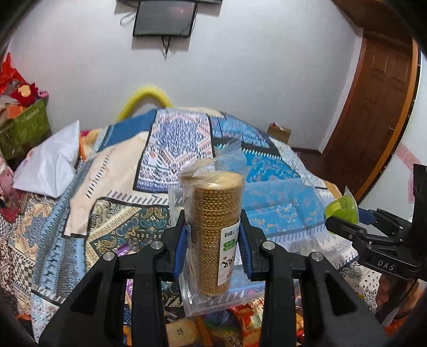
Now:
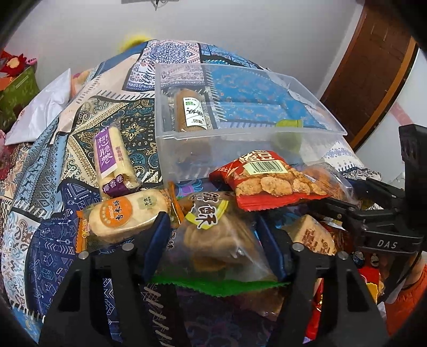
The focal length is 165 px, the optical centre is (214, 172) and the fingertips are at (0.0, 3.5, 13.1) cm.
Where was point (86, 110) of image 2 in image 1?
[98, 214]
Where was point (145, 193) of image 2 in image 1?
[176, 324]
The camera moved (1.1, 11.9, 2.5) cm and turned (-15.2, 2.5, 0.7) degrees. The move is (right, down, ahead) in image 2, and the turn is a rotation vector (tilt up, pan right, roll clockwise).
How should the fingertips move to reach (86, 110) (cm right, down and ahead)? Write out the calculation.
Same point in image 1: (98, 214)
Lens distortion: too large to triangulate
Depth by eye ≈ 20.2 cm
Right of the camera ≈ -21.8 cm
Down from the camera ≈ -10.6 cm
From the fingertips = (right, down, depth) - fingertips = (-21.8, -10.6, 20.2) - (0.0, 3.5, 13.1) = (-21.8, -14.1, 7.1) cm
Would the fingertips close on that exact spot? no
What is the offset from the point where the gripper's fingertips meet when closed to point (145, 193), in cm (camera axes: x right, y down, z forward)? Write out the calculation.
Same point in image 1: (176, 324)
Lens distortion: too large to triangulate
Depth by eye ≈ 13.0 cm
Right of the camera ≈ -5.8 cm
Down from the camera ≈ 1.7 cm
From the fingertips = (right, down, depth) - fingertips = (-5.8, 1.7, 13.0) - (0.0, 3.5, 13.1) = (-5.8, -1.8, -0.1) cm
Would the fingertips close on that exact spot? no
